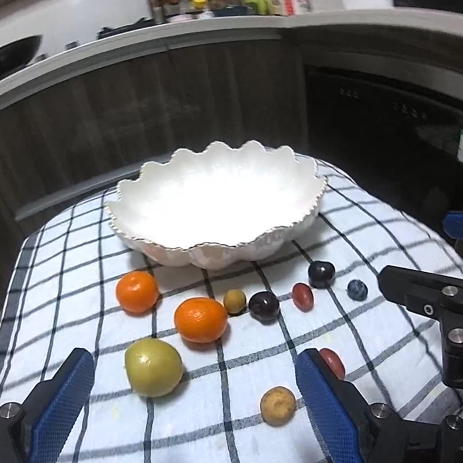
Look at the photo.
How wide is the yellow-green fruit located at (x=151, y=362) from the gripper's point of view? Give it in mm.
about 43 mm
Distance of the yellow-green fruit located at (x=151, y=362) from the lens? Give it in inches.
about 8.1 in
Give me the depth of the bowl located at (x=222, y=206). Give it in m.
about 0.423 m
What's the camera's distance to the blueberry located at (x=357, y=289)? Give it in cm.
about 24.8 cm
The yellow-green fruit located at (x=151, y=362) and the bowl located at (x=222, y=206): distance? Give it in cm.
about 28.3 cm
